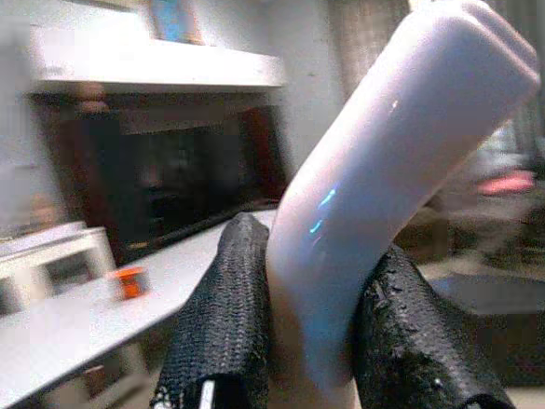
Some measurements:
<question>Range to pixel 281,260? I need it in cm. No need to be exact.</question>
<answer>I'd estimate 7 cm.</answer>
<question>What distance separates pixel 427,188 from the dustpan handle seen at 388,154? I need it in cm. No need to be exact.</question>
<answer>That's roughly 1 cm.</answer>
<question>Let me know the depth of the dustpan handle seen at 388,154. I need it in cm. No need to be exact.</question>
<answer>I'd say 6 cm.</answer>
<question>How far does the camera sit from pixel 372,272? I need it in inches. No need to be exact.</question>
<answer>That's 3 in.</answer>
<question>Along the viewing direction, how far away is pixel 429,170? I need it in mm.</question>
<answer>The camera is 66 mm from pixel 429,170.</answer>
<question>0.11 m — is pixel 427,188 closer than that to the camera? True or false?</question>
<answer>True.</answer>
